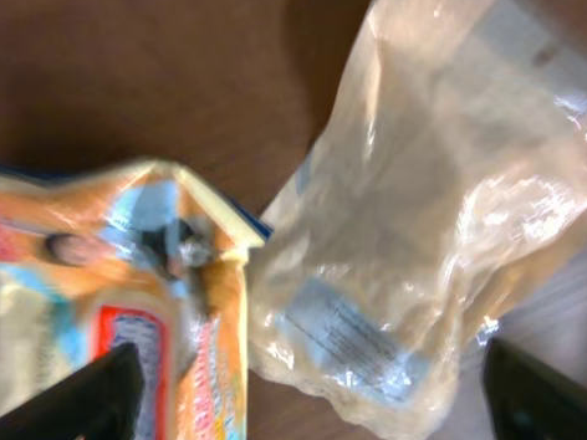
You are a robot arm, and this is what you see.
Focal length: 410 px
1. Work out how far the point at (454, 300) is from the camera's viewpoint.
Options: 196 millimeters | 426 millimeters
196 millimeters
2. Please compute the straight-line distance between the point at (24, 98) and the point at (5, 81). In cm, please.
1.0 centimeters.
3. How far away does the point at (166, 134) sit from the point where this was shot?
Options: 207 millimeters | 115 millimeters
207 millimeters
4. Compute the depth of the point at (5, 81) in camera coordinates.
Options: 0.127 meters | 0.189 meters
0.189 meters
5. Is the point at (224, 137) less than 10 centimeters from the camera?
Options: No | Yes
No
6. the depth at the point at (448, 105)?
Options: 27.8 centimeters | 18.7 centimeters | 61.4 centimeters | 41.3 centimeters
18.7 centimeters
